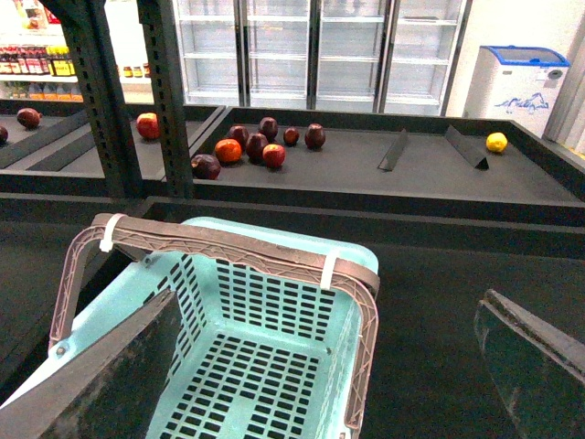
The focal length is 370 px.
**Question:** Is the brown ribbed swing handle at pixel column 228, row 243 left or right of the robot hand?
**Answer:** Left.

**Question:** How far forward must the end effector still travel before its fingertips come level with the brown ribbed swing handle at pixel column 228, row 243? A rough figure will do.
**Answer:** 7 inches.

